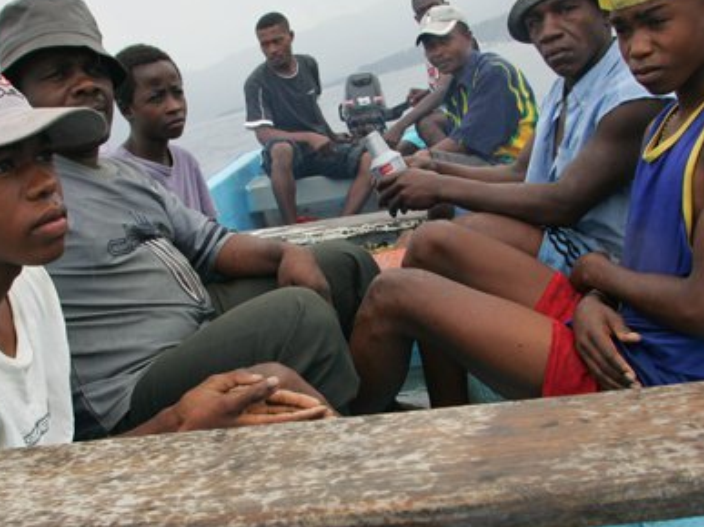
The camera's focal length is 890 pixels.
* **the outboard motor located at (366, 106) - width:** 0.3 m.
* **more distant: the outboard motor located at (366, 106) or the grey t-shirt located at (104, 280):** The outboard motor.
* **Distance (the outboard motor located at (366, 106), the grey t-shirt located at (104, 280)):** 3.3 m.
